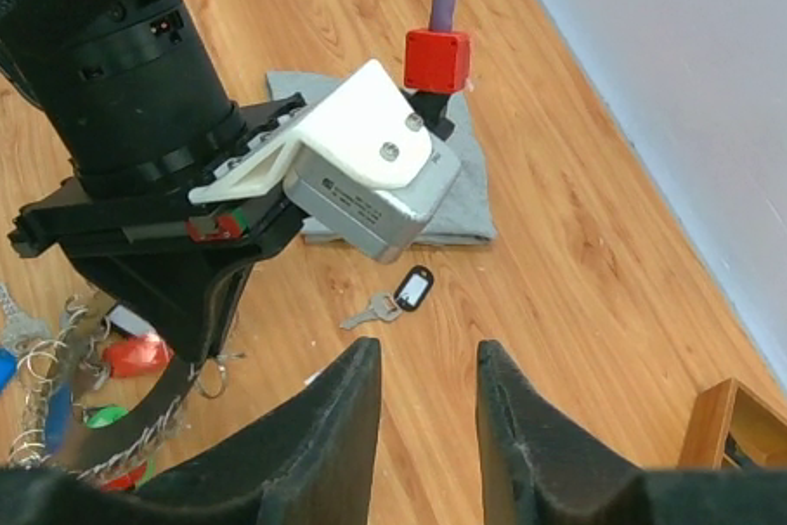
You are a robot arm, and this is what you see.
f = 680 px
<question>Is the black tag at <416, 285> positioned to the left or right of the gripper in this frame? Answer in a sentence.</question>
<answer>Measured against the claw, the black tag at <416, 285> lies left.</answer>
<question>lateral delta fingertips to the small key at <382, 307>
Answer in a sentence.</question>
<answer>The left-right offset of the small key at <382, 307> with respect to the end effector is 5.1 cm to the left.</answer>
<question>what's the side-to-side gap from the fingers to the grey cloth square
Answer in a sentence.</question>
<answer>The TCP must translate sideways to align with the grey cloth square, by 1.3 cm to the right.</answer>
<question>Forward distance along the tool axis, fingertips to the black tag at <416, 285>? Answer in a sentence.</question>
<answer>Looking down the gripper's axis, the fingertips are behind the black tag at <416, 285> by 26.1 cm.</answer>
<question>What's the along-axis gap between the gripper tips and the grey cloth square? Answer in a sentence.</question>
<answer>Only counting the approach direction, the grey cloth square is forward of the fingertip plane by 32.5 cm.</answer>
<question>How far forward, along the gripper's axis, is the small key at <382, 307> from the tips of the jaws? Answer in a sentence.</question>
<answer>The approach depth from the fingertips to the small key at <382, 307> is about 23.3 cm.</answer>
